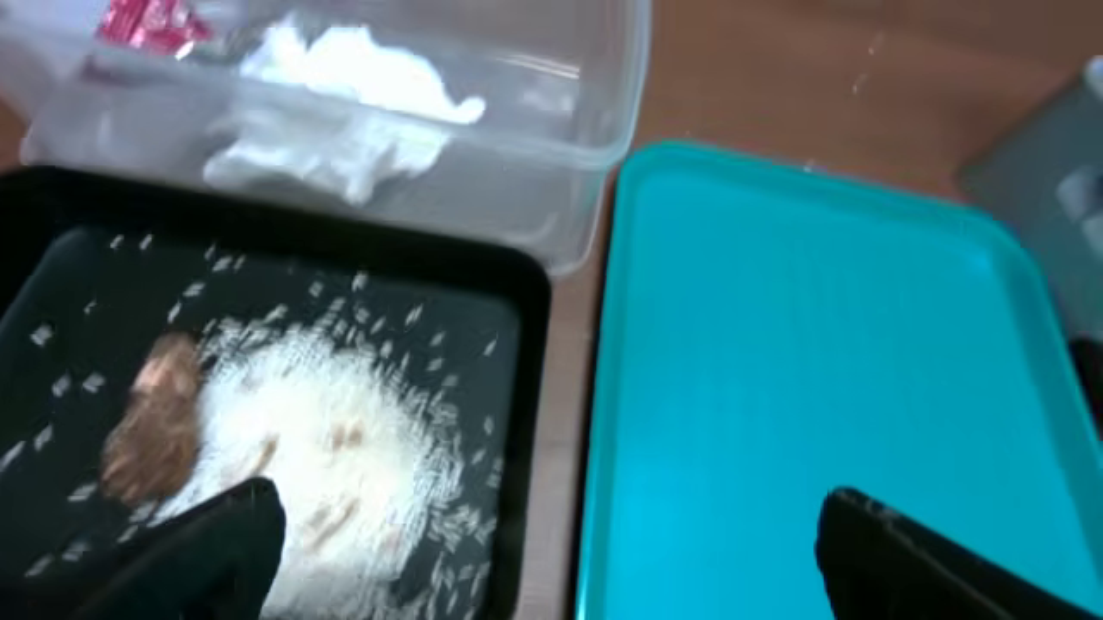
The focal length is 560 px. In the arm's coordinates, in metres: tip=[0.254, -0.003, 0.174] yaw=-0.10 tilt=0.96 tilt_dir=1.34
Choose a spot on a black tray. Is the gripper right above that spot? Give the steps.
Black tray: at (66, 209)
Going straight down, the gripper lands at: (479, 570)
Offset right in the image ≈ -0.222 m
Offset up in the image ≈ 0.162 m
Image right, in the arm's axes = (cos(yaw), sin(yaw)) = (cos(-0.10), sin(-0.10)) = (0.995, -0.100)
Image up, in the arm's axes = (-sin(yaw), cos(yaw)) = (0.100, 0.995)
Move = offset right × image right + offset up × image up = -0.222 × (0.995, -0.100) + 0.162 × (0.100, 0.995) = (-0.205, 0.183) m
Goal = tip + move = (0.254, -0.003) + (-0.205, 0.183) = (0.049, 0.180) m
Length of the move = √((-0.205)² + 0.183²) = 0.275 m
Lined up (within 0.02 m)? 0.275 ≥ 0.02, so no
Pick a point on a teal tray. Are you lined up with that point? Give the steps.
Teal tray: at (833, 353)
Going straight down, the gripper lands at: (479, 570)
Offset right in the image ≈ 0.206 m
Offset up in the image ≈ 0.122 m
Image right, in the arm's axes = (cos(yaw), sin(yaw)) = (cos(-0.10), sin(-0.10)) = (0.995, -0.100)
Image up, in the arm's axes = (-sin(yaw), cos(yaw)) = (0.100, 0.995)
Move = offset right × image right + offset up × image up = 0.206 × (0.995, -0.100) + 0.122 × (0.100, 0.995) = (0.217, 0.101) m
Goal = tip + move = (0.254, -0.003) + (0.217, 0.101) = (0.471, 0.098) m
Length of the move = √(0.217² + 0.101²) = 0.239 m
Lined up (within 0.02 m)? 0.239 ≥ 0.02, so no
